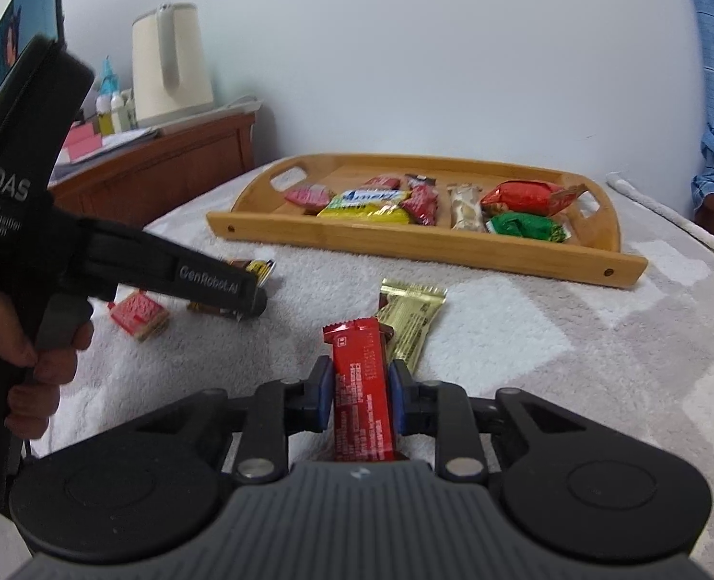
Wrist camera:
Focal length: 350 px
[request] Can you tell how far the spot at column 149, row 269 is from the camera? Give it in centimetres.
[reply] I'd say 11.3 centimetres.
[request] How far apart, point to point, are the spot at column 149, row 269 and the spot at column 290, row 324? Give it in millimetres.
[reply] Approximately 120 millimetres.
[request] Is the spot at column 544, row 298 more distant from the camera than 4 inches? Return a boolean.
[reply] True
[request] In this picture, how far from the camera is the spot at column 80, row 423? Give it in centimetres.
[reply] Estimated at 16.4 centimetres.
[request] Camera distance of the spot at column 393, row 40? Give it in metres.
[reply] 0.569 metres.
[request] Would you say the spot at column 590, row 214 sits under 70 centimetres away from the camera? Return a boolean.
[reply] True
